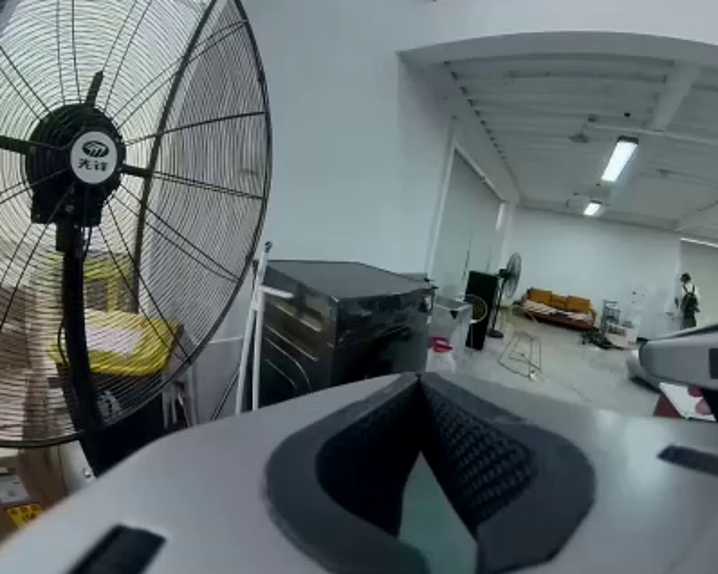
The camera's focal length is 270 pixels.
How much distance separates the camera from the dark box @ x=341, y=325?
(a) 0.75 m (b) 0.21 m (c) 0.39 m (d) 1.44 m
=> (a) 0.75 m
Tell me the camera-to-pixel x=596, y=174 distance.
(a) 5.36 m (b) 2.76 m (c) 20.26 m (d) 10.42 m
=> (b) 2.76 m
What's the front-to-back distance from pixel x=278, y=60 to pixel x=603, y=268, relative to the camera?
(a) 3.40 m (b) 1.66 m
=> (a) 3.40 m
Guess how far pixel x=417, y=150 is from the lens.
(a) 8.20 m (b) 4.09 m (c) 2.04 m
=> (c) 2.04 m
